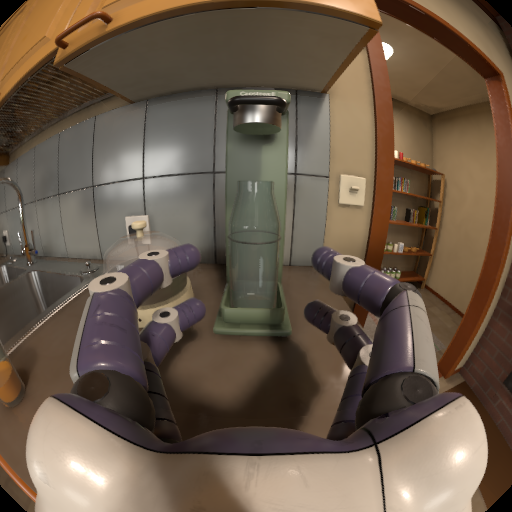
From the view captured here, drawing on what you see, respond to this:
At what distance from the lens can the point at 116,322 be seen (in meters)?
0.070

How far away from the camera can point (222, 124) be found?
1.462ft

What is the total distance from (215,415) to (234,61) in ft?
1.867

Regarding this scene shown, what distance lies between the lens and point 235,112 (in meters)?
0.229

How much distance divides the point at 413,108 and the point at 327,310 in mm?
3172

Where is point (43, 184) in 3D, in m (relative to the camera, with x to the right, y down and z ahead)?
(-0.840, -0.283, 0.471)

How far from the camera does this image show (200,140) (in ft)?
1.506

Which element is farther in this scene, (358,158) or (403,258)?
(403,258)

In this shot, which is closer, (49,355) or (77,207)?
(49,355)

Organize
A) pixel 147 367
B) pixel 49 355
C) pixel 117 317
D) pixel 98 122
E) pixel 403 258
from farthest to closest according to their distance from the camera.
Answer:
pixel 403 258
pixel 98 122
pixel 49 355
pixel 147 367
pixel 117 317

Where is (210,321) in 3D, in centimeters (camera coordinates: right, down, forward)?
(-7.6, 10.9, 32.7)

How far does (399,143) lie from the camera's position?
184.8 centimetres

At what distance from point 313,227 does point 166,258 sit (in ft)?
1.466

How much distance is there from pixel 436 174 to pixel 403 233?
93.0 centimetres

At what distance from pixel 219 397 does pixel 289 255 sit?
16.61 inches

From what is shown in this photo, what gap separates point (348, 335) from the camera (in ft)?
0.500

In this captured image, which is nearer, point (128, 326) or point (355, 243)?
point (128, 326)

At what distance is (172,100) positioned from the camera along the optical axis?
0.416m

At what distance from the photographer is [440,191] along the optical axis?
5.790ft

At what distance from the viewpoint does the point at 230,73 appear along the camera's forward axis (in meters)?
0.335

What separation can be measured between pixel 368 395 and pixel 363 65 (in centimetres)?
74.6

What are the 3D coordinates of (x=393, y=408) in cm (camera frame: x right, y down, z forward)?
(3.9, 4.3, 3.8)

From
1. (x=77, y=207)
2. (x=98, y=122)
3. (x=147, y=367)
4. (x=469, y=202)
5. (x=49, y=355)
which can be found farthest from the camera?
(x=469, y=202)
